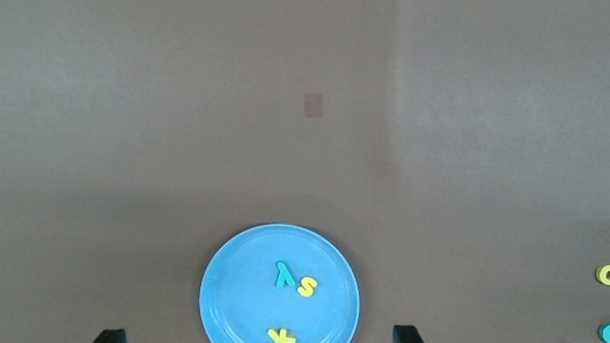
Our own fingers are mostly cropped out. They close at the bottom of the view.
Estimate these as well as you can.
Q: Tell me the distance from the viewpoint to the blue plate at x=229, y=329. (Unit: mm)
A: About 570 mm.
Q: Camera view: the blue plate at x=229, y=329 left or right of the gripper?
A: For the blue plate at x=229, y=329, it's left.
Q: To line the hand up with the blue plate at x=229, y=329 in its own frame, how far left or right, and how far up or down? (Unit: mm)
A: It's 68 mm to the left and 181 mm down.
